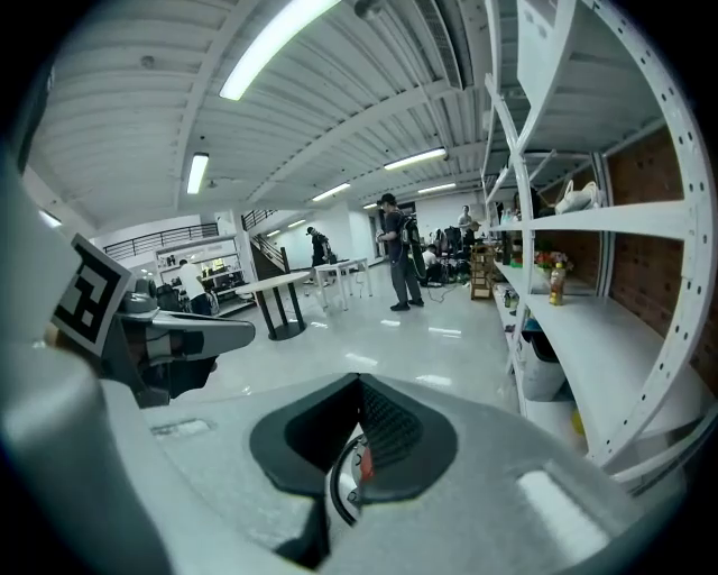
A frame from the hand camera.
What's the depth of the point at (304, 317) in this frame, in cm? Roughly 268.4 centimetres
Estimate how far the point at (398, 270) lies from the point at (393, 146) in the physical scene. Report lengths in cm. Roughly 264.7 centimetres
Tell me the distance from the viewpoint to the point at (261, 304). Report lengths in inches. Roughly 75.7 inches
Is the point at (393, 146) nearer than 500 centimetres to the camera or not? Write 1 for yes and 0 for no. 1
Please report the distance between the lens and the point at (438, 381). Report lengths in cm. Roughly 105.7 centimetres
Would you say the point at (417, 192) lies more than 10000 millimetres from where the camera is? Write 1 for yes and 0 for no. 0
